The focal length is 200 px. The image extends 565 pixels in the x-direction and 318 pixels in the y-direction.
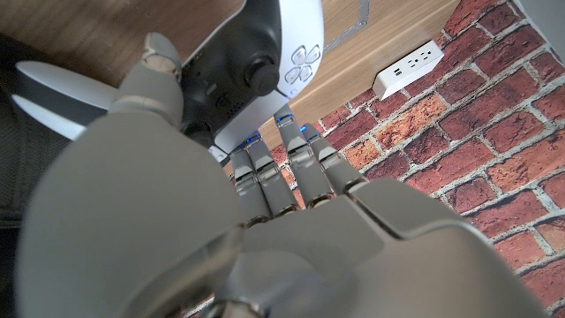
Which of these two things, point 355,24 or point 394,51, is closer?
point 355,24

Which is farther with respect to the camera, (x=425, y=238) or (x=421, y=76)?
(x=421, y=76)

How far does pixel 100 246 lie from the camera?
0.040 metres

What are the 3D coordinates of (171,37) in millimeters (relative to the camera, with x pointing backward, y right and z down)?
(-202, -109, -119)

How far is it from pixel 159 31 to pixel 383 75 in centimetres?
47.6

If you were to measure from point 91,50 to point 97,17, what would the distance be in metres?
0.033

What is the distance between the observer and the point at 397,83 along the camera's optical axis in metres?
0.479

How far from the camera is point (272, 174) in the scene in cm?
11.9

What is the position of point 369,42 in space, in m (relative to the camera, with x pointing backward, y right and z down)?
(-0.362, 0.169, -0.205)

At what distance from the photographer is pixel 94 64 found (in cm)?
19.1

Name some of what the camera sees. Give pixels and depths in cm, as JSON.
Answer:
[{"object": "controller", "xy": [266, 62], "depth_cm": 9.6}]

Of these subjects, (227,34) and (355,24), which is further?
(355,24)

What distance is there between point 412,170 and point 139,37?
1.940 ft

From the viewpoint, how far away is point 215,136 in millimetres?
126

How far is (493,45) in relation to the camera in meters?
0.465

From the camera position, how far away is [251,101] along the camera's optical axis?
119 millimetres

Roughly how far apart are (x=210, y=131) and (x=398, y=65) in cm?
52.1

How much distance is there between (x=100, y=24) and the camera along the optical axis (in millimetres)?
167
